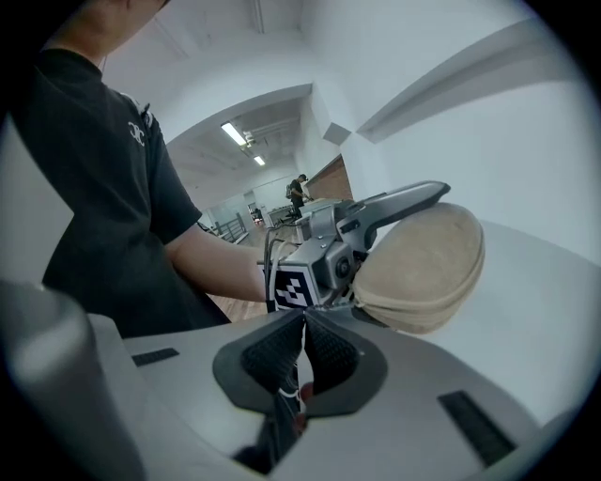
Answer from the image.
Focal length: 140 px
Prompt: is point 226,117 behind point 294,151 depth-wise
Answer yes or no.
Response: no

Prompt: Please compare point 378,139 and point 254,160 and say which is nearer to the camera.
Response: point 378,139

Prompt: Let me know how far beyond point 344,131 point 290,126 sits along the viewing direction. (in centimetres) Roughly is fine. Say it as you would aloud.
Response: one hundred ninety-two centimetres

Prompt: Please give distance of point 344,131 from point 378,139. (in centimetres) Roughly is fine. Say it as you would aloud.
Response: thirty-four centimetres

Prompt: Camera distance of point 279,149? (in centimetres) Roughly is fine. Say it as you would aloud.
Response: four hundred forty-nine centimetres

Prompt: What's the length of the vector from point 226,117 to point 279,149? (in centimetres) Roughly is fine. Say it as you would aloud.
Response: three hundred eighty-four centimetres

